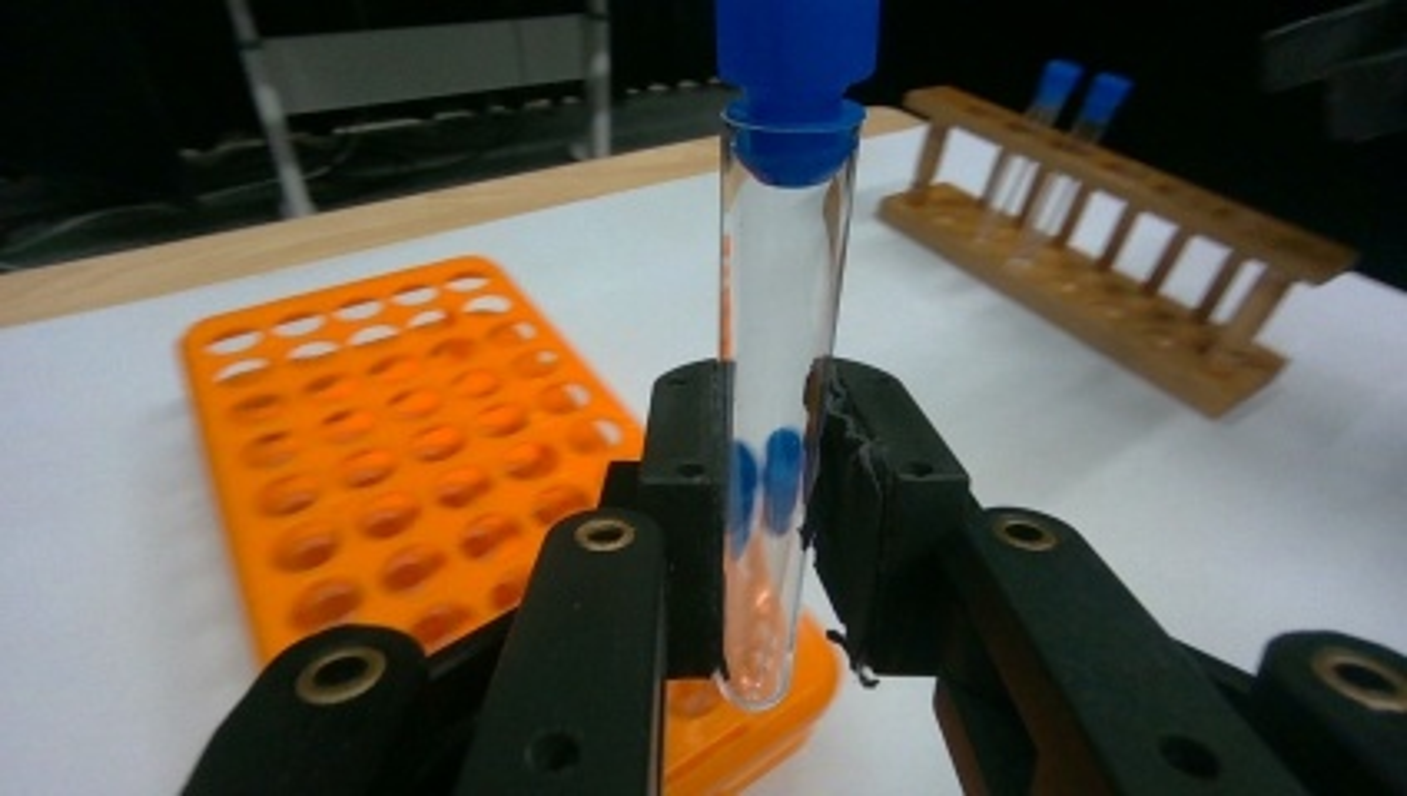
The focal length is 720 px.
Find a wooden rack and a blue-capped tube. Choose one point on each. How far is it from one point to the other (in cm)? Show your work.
Wooden rack: at (1192, 353), depth ≈ 37.5 cm
Blue-capped tube: at (794, 41), depth ≈ 5.5 cm
Difference in the image plane ≈ 25.0 cm
Depth difference = 37.5 − 5.5 = 32.0 cm
Total distance = √(difference in the image plane² + depth difference²) = √(25.0² + 32.0²) = 40.6 cm
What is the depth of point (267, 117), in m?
1.47
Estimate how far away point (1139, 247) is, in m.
0.49
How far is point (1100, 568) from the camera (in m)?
0.07
